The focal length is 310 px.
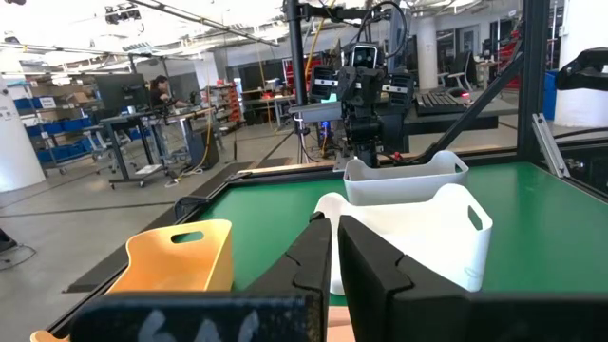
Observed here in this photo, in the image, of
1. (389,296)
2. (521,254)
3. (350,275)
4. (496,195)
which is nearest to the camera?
(389,296)

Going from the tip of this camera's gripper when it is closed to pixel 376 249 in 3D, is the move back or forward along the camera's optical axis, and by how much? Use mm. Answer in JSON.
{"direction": "back", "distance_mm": 32}

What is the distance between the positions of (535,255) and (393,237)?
0.181 m

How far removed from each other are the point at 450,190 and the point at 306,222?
0.260 metres

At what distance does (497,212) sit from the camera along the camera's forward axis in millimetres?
512

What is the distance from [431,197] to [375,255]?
47.7cm

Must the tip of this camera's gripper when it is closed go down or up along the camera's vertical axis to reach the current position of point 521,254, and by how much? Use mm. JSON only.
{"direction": "down", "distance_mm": 86}

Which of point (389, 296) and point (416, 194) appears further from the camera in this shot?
point (416, 194)

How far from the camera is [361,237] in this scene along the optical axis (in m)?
0.086

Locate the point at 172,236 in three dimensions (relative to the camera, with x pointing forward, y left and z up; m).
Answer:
(0.461, 0.203, -0.093)

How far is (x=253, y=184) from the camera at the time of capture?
0.841 metres

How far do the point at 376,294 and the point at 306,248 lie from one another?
21 millimetres

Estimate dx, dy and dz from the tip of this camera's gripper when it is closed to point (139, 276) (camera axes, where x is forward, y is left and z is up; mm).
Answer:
(322, 248, -126)

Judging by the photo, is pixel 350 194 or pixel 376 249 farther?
pixel 350 194

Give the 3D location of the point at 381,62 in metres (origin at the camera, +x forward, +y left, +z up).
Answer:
(0.594, -0.143, 0.217)

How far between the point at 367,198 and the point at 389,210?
0.063m

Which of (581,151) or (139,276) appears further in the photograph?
(581,151)

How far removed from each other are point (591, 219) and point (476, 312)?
576 mm

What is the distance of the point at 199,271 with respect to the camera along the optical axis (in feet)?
1.538

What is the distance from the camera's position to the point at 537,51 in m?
0.629

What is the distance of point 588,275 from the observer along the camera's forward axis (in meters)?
0.351

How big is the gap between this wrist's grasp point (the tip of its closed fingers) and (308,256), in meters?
0.038

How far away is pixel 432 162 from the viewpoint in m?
0.590

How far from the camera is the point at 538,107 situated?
665 millimetres

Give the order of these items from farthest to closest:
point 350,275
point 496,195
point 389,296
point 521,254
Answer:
point 496,195 → point 521,254 → point 350,275 → point 389,296

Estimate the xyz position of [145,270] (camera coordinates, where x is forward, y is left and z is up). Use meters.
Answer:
(0.443, 0.234, -0.139)

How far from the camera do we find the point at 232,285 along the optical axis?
0.439 meters
